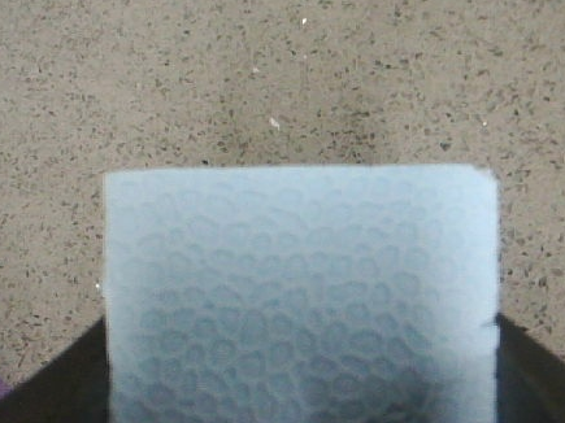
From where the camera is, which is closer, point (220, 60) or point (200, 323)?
point (200, 323)

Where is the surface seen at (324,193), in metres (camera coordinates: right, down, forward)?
(0.006, -0.003, 0.093)

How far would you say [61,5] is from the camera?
0.292 metres

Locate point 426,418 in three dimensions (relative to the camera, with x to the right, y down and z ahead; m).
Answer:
(0.020, 0.029, 0.091)

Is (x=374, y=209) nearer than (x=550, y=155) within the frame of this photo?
Yes

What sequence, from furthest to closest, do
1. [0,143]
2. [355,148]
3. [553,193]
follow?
1. [0,143]
2. [355,148]
3. [553,193]

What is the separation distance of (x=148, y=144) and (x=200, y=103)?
28 millimetres

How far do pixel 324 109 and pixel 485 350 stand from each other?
160 mm

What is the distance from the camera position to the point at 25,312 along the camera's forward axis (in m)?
0.266

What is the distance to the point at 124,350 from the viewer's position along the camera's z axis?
0.094 meters

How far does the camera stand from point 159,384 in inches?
3.63

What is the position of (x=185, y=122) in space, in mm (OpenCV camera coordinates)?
(-40, -36, 260)

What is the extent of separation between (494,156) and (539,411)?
0.496ft

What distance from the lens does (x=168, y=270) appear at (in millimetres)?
93

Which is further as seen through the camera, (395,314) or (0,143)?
(0,143)

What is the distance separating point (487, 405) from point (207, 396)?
0.134 ft

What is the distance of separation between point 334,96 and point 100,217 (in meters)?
0.108

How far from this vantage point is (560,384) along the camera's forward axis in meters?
0.084

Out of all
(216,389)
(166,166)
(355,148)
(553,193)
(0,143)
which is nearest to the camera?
(216,389)

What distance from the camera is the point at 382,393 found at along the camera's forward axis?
0.091 m

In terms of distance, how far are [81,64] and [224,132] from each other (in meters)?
0.078

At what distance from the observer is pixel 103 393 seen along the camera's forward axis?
9.1 centimetres

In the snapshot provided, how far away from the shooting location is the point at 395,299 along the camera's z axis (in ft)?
0.301
